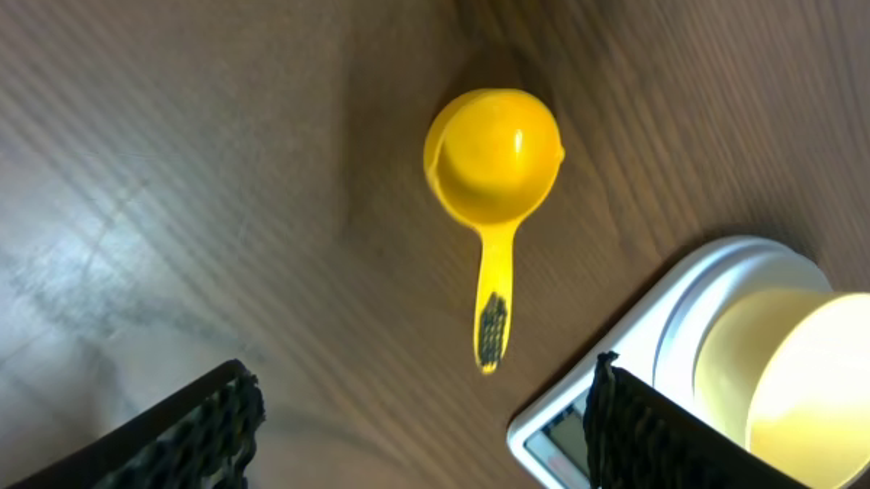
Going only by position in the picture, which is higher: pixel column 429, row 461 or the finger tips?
The finger tips

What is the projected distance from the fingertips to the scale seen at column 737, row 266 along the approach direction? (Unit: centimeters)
17 centimeters

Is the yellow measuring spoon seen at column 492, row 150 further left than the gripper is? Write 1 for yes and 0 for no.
0

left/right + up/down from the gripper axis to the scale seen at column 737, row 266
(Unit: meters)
Right: 0.18 meters, then down: 0.07 meters

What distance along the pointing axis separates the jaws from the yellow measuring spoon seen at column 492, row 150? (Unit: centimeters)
16 centimeters

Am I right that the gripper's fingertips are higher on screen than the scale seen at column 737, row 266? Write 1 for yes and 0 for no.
0

